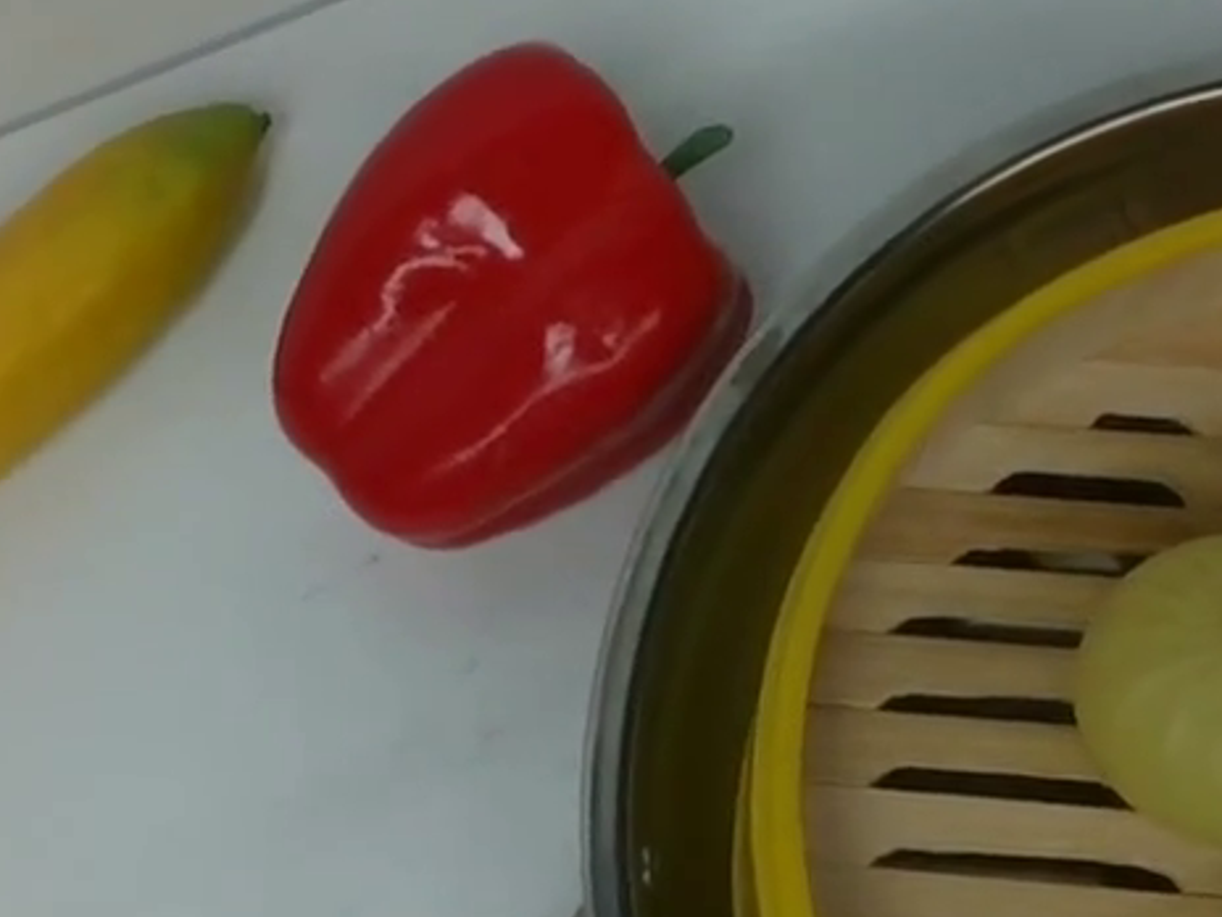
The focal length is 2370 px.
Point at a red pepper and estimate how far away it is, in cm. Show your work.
Pixel: (525, 301)
Opposite edges: (404, 538), (621, 104)
Span in the image = √((621 − 404)² + (538 − 104)²) = 485 px
Real span ≈ 8.9 cm
Distance from the camera = focal length × real span / span in the image = 2370 × 8.9 / 485 = 43.5 cm
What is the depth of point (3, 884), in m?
0.456
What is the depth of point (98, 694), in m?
0.469
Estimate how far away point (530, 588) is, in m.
0.472
